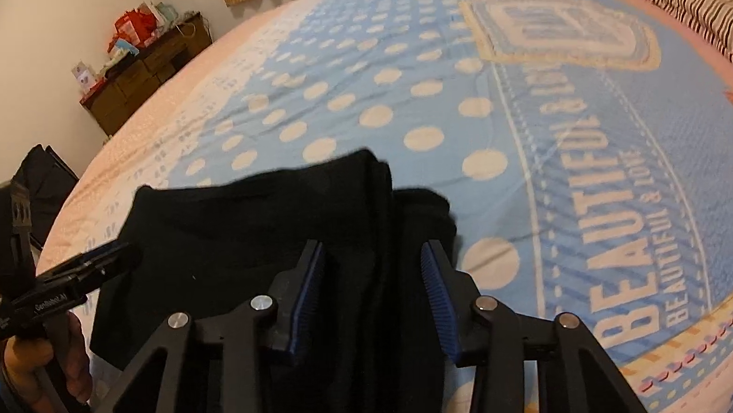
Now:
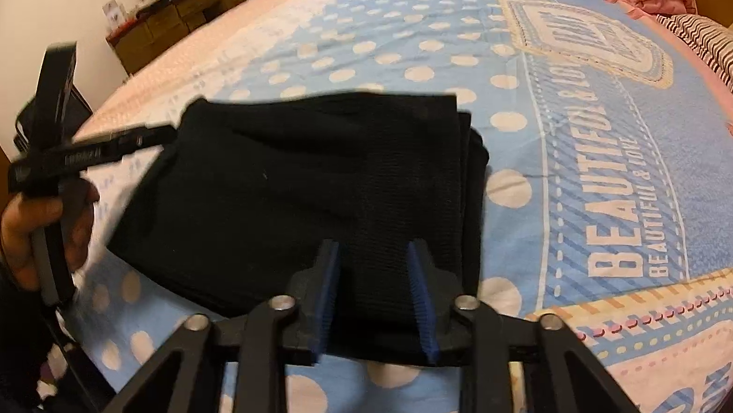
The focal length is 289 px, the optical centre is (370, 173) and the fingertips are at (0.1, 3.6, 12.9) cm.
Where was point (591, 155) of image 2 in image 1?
[589, 189]
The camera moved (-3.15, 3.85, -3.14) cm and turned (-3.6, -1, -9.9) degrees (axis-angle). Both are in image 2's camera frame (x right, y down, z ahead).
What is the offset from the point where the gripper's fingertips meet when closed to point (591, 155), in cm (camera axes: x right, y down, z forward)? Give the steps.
Match in image 1: (589, 189)
Lens distortion: too large to triangulate
Depth ≈ 17.4 cm
Right of the camera ≈ 17.0 cm
Down from the camera ≈ -1.4 cm
Offset = (right, down, depth) − fingertips = (17.0, -1.4, 17.4) − (0.1, 3.6, 12.9) = (16.9, -5.0, 4.5) cm
Is that point where the fingertips would close? no
